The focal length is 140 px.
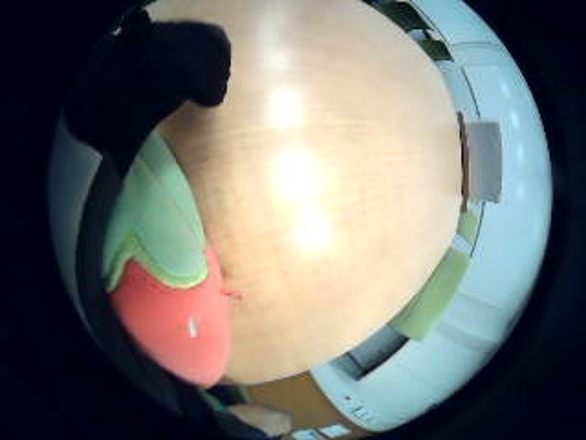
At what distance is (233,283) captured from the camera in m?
0.052

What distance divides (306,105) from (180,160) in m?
0.054

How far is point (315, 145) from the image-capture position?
53 millimetres

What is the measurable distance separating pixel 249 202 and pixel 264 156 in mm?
18

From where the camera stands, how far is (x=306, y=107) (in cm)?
4.8

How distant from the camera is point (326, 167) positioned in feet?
0.183

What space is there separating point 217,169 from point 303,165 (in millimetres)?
32

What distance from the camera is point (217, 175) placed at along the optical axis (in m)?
0.044

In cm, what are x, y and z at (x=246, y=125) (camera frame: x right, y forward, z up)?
(-1.9, 4.3, 3.1)

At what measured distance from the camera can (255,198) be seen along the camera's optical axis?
4.9cm

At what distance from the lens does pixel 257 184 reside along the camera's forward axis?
0.049 meters

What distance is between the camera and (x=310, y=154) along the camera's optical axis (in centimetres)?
5.3

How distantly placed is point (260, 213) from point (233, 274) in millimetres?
29

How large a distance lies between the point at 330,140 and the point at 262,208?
40mm

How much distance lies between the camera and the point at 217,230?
0.047 meters

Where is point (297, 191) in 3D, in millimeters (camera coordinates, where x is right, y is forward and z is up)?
(0, 54, 8)

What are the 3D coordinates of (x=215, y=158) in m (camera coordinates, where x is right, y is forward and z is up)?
(-0.029, 0.043, 0.019)
